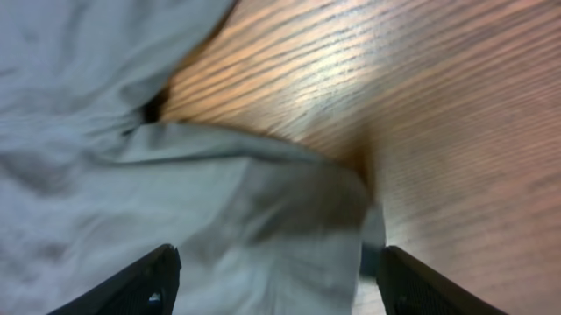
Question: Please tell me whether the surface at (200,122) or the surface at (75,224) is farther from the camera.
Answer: The surface at (75,224)

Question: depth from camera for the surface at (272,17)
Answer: 18.4 cm

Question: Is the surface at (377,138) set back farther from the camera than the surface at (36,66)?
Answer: No

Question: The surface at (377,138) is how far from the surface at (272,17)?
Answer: 10.4 cm

